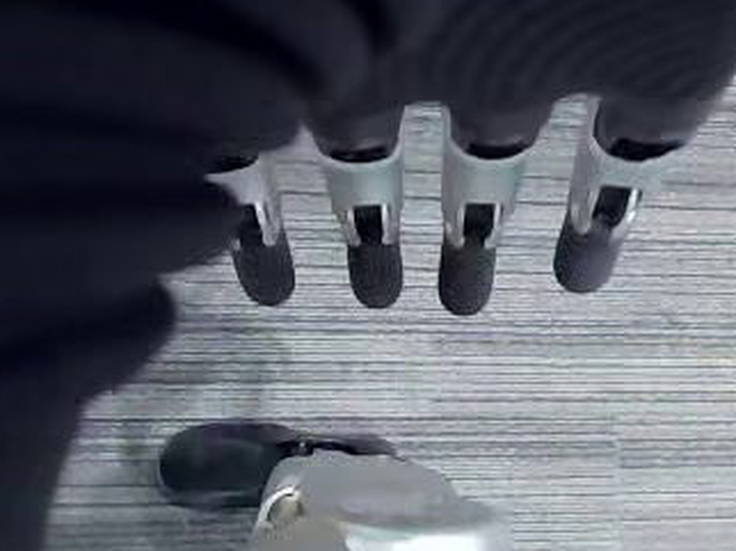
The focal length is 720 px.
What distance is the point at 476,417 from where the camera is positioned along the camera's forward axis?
0.599m

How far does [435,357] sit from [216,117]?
1.807 feet

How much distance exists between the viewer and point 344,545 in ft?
0.759

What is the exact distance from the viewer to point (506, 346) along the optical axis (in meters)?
0.616

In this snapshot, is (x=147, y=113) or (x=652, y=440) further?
(x=652, y=440)

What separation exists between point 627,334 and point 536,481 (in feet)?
0.498

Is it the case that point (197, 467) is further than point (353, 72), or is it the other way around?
point (197, 467)

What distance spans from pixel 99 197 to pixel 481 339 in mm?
569

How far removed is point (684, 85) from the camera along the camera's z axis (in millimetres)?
99

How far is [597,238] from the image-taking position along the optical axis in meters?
0.173

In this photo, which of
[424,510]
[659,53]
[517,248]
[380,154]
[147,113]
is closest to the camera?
[147,113]

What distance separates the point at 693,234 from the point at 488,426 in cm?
25.3

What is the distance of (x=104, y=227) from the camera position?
6.4 cm

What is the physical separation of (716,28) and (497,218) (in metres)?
0.091

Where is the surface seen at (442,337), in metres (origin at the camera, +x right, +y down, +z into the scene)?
(0.064, 0.053, 0.613)

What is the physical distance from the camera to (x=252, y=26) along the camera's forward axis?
64mm

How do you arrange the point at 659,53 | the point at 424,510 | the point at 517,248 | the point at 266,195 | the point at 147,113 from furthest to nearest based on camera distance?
the point at 517,248 → the point at 424,510 → the point at 266,195 → the point at 659,53 → the point at 147,113

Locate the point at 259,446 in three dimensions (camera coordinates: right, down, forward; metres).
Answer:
(-0.085, 0.134, 0.550)

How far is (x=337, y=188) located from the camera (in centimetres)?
16.3

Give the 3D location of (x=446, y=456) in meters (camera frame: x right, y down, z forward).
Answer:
(0.067, 0.151, 0.588)

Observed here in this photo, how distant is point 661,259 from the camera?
0.647m

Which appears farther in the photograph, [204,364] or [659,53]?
[204,364]
